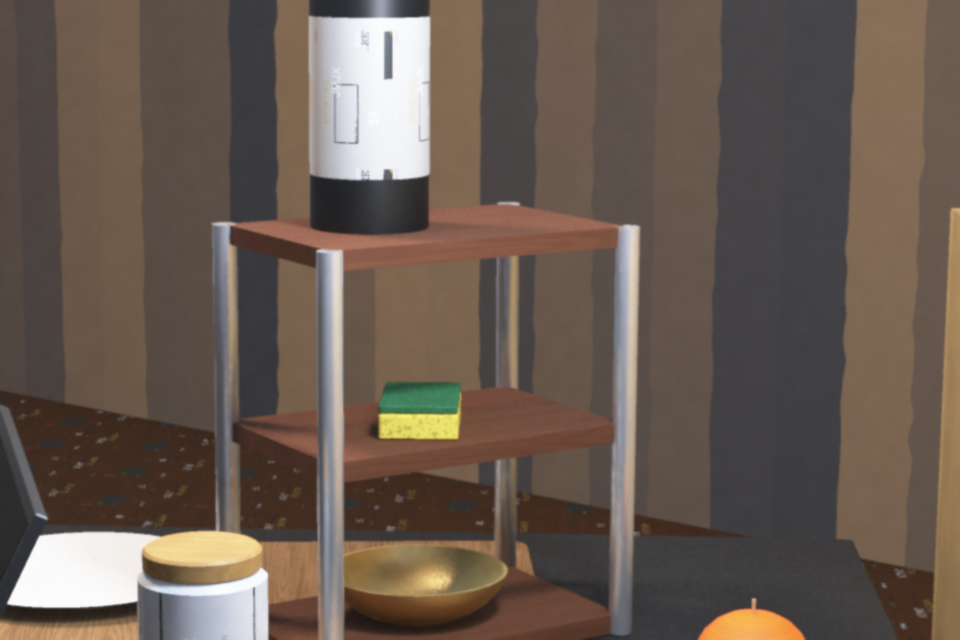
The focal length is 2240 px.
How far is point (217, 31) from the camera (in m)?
5.041
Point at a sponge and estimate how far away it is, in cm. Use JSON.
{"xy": [420, 411], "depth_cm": 162.8}
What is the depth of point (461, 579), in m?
1.755
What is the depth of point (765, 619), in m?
1.519
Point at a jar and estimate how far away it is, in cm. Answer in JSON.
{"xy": [202, 588], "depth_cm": 142.2}
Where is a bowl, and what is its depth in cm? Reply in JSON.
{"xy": [420, 578], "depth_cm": 176.5}
